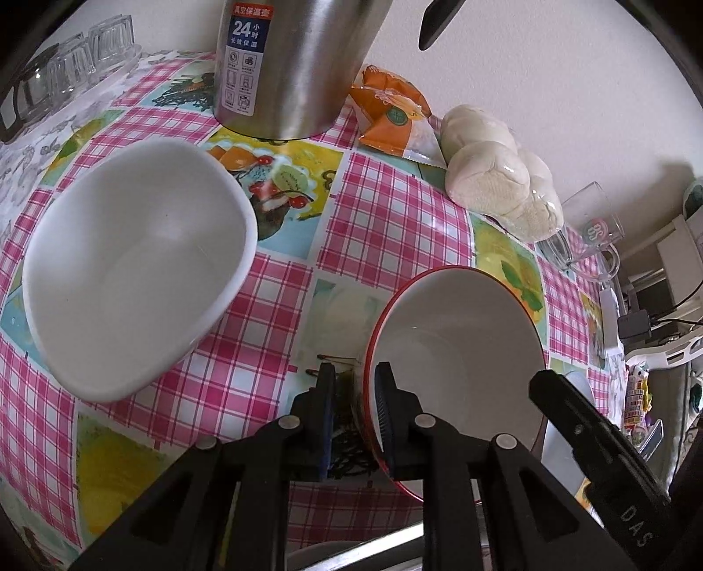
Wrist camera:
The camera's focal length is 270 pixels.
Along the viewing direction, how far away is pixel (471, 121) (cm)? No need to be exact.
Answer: 21 cm
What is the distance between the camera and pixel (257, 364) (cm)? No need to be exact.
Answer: 14 cm
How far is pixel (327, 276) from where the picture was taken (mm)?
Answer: 165 mm
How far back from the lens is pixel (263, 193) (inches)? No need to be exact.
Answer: 7 in
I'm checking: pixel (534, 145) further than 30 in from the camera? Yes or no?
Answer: no
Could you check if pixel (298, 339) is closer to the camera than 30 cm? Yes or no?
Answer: yes
